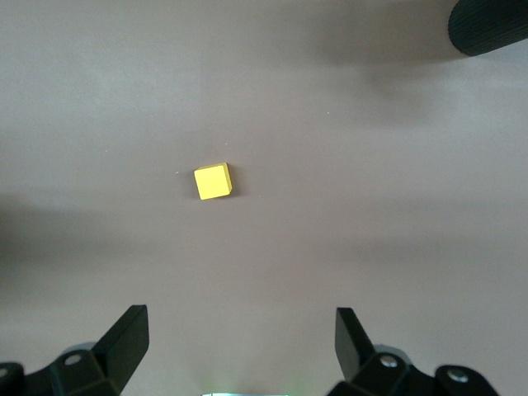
Prompt: How much distance separates the camera from the yellow block? A rough figure will do.
Response: Its depth is about 53 centimetres.

Prompt: For the tool to point directly at the yellow block, does it move up or down in the camera picture?
Response: Camera frame says up.

Prompt: Relative to the hand, does the yellow block fall on the left or right?
Response: Left for the yellow block.

